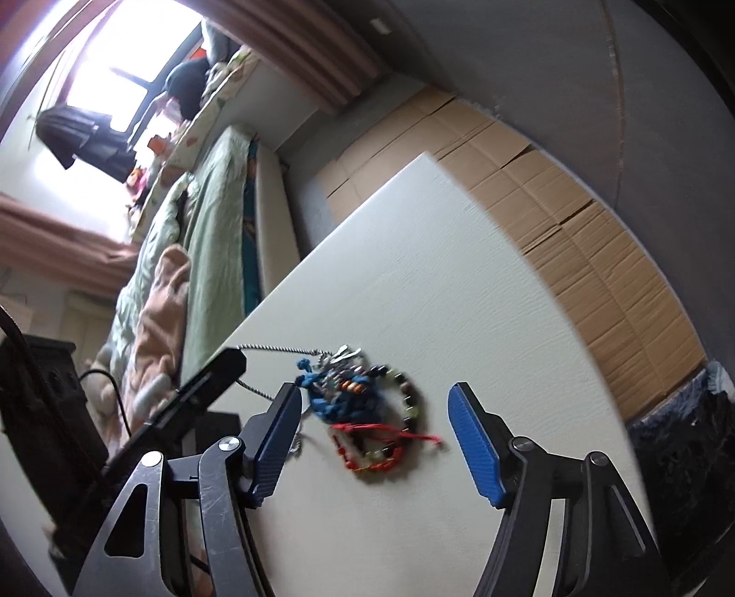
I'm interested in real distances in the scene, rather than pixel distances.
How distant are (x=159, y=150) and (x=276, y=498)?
1.948 m

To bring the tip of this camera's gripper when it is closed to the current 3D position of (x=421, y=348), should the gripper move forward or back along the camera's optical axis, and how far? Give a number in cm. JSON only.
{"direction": "forward", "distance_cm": 5.5}

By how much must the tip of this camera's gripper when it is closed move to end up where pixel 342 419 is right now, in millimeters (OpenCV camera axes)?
(-21, 32, 51)

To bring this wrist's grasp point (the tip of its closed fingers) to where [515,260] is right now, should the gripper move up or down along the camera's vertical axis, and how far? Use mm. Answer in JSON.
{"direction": "up", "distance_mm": 71}

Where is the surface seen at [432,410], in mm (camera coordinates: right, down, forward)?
(38, 59, 168)

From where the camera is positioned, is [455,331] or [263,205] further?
[263,205]

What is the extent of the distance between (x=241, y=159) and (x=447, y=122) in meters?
0.823

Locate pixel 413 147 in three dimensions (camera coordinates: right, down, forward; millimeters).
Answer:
(148, -604, 879)

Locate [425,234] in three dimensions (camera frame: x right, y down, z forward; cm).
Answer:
(4.0, -6.1, 20.4)

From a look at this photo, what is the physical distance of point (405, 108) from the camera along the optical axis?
3.204ft

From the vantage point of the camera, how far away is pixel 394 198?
0.764 ft

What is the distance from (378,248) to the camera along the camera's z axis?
0.230 m

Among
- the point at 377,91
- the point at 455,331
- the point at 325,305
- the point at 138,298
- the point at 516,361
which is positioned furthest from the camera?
the point at 377,91

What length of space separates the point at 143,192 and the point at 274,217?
5.716 feet

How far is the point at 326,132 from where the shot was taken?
4.254 feet

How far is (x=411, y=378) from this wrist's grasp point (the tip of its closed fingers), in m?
0.060

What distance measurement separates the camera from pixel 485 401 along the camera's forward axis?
0.148 meters

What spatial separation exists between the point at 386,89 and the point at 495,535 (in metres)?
1.631

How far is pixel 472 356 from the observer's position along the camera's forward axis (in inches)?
6.31

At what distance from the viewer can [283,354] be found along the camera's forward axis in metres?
0.274

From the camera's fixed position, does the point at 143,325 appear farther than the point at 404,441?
Yes

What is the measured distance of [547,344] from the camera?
133 mm

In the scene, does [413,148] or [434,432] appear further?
[413,148]

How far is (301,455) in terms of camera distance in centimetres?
22.6

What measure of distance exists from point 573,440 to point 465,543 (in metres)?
0.090

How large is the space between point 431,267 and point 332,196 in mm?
1011

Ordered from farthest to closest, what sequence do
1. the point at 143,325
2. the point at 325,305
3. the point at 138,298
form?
the point at 138,298 > the point at 143,325 > the point at 325,305
